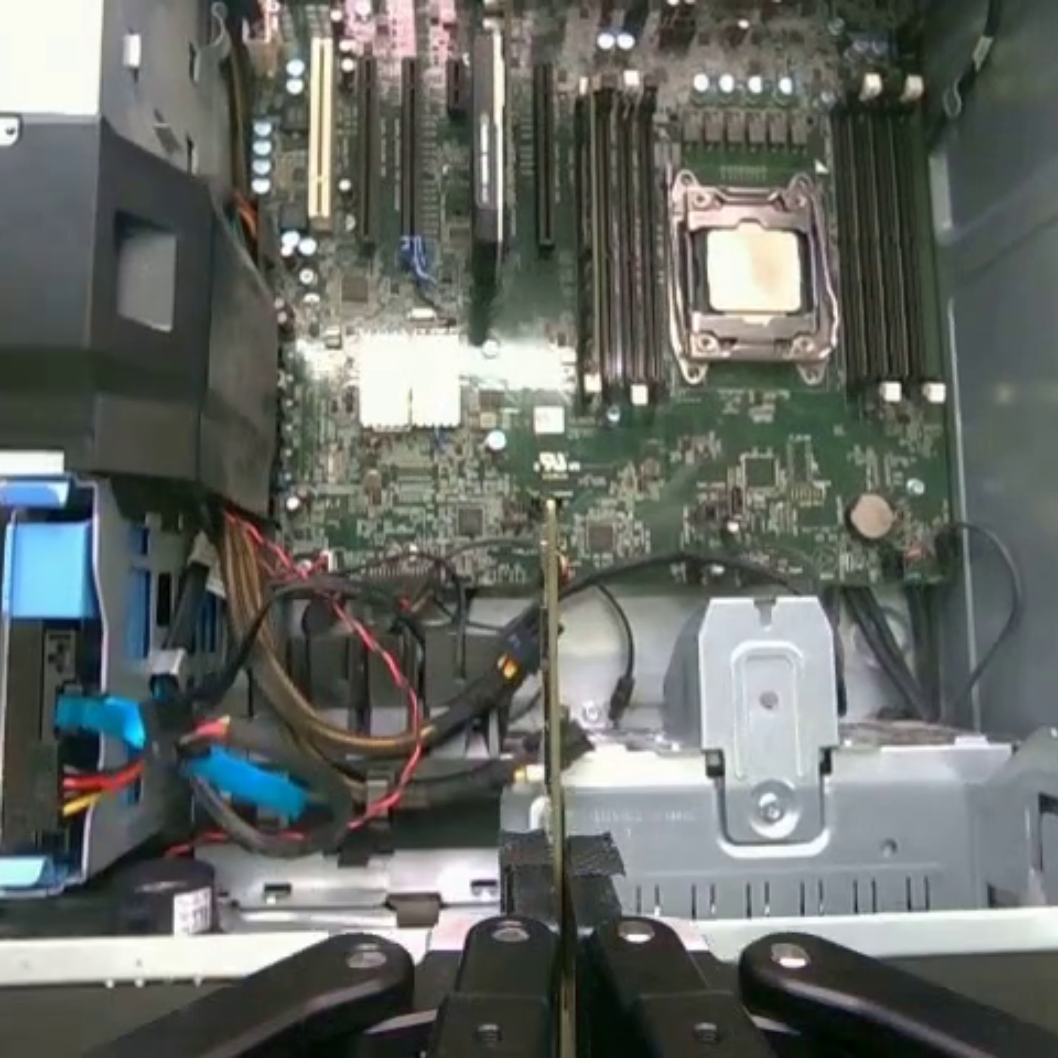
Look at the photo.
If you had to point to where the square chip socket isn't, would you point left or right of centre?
left
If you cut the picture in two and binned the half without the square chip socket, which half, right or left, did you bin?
left
